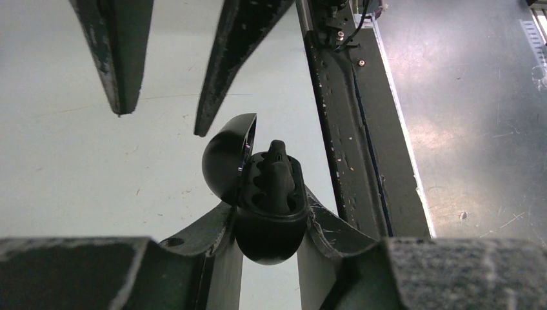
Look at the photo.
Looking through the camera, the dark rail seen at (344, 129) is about 400 millimetres away.
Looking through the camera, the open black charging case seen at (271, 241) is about 91 millimetres away.
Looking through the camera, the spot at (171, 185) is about 332 millimetres away.
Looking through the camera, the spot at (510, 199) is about 423 millimetres away.
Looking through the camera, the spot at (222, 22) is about 72 millimetres away.
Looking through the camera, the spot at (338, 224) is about 91 millimetres away.
